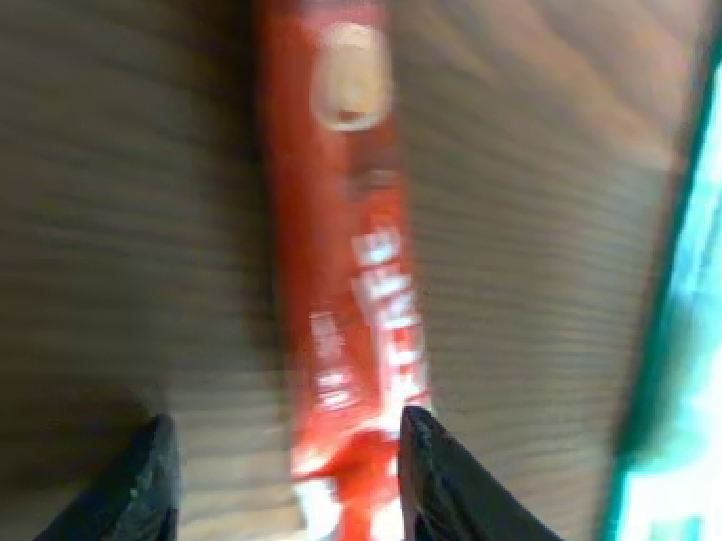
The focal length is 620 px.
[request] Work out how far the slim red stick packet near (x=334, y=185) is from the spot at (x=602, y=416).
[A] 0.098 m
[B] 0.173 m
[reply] B
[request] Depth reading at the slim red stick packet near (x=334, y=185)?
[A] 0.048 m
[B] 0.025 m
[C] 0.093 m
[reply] C
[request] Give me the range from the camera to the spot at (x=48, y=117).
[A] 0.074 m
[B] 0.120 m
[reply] A
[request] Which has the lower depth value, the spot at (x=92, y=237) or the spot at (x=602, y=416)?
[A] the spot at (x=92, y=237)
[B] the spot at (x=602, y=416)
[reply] A
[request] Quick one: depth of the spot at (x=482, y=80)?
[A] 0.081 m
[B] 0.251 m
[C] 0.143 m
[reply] C
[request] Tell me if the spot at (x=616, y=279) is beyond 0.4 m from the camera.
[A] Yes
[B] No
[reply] B
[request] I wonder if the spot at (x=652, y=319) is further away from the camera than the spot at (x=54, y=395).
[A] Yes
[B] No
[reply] A
